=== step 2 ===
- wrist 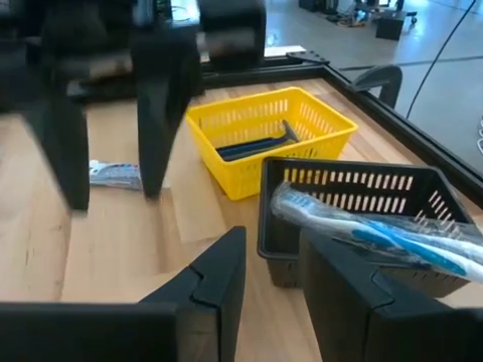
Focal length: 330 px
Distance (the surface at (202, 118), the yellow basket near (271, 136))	9.3 cm.
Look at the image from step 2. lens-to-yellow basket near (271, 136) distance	41.2 cm.
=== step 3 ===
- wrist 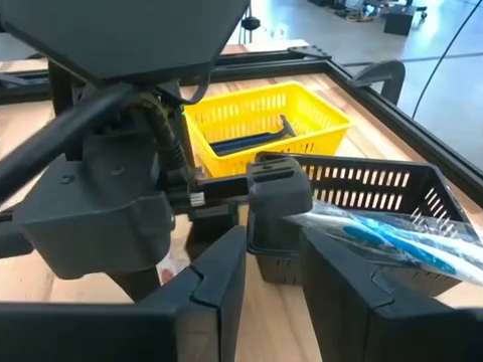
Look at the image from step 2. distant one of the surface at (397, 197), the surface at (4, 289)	The surface at (397, 197).
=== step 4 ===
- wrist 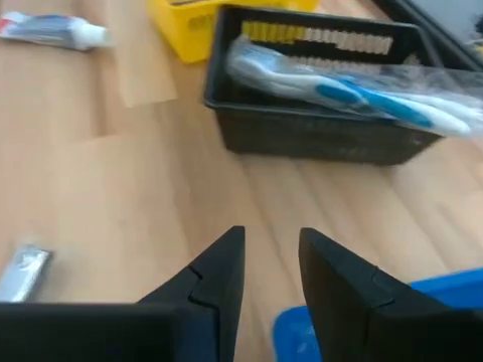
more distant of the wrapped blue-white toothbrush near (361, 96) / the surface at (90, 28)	The surface at (90, 28).
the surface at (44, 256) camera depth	17.5 cm.
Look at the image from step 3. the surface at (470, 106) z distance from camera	239.9 cm.
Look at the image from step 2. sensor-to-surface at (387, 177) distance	28.9 cm.
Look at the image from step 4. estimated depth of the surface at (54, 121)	23.4 cm.
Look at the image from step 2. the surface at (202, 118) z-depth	36.9 cm.
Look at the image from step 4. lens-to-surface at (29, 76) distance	25.9 cm.
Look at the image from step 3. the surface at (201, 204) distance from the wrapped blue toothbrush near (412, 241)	13.3 cm.
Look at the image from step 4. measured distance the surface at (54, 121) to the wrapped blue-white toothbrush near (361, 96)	20.8 cm.
